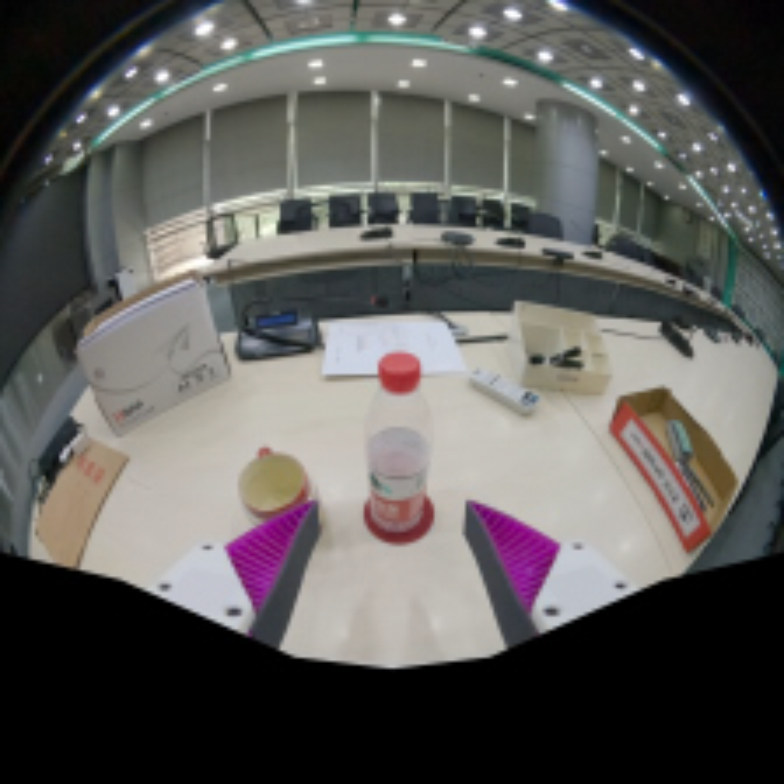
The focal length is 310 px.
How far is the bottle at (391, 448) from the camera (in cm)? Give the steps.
Actual span ≈ 4.9 cm
Edge pixels: (369, 448), (428, 448)
Span in pixels = 428 − 369 = 59 px
Distance = focal length × actual span / span in pixels = 310 × 4.9 / 59 = 25.7 cm
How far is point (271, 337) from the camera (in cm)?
64.9
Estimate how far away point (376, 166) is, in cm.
399.4
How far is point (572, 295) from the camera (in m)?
2.166
